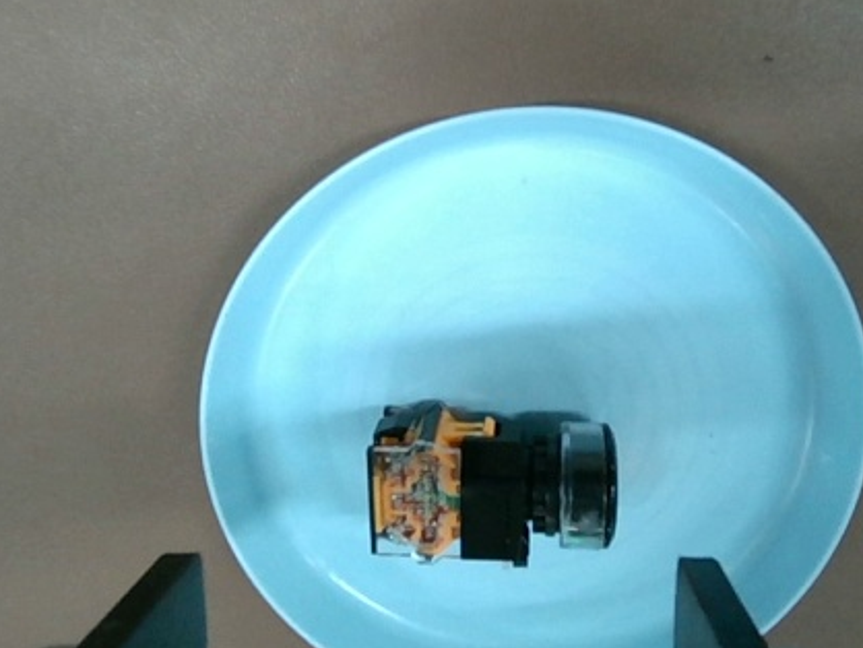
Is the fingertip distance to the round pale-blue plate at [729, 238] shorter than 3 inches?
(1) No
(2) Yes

1

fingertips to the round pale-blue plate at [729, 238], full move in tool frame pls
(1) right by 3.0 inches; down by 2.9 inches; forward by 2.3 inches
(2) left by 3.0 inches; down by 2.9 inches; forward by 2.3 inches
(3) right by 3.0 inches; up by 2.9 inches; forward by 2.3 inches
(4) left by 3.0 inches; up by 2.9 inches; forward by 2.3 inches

3

